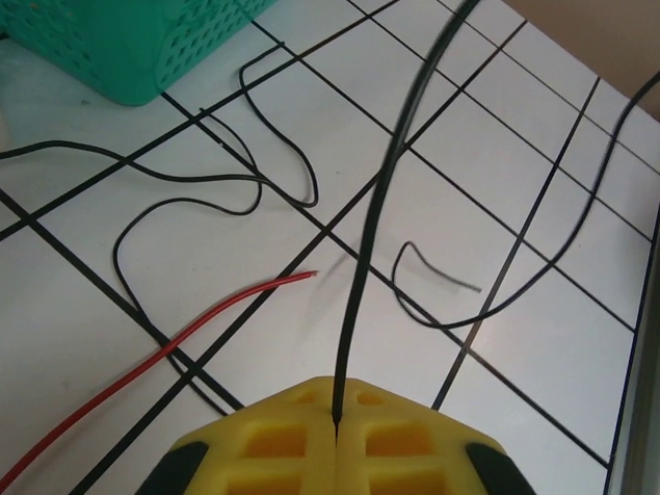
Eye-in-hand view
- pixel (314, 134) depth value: 26.2 cm.
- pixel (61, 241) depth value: 18.1 cm.
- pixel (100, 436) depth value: 15.3 cm.
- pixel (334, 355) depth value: 19.8 cm.
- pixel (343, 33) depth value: 32.4 cm.
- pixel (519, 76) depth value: 38.5 cm.
